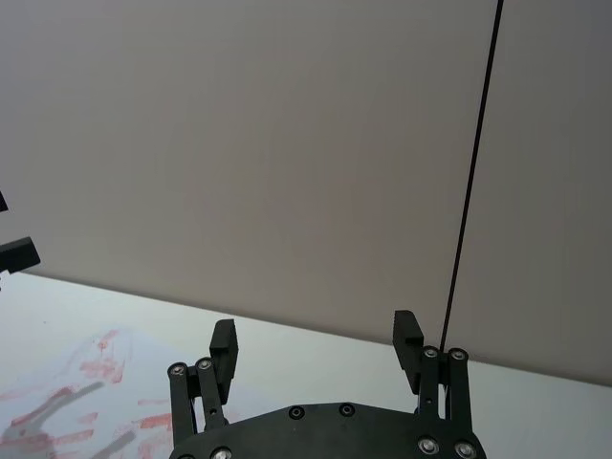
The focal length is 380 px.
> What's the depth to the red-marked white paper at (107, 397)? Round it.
About 38 centimeters.
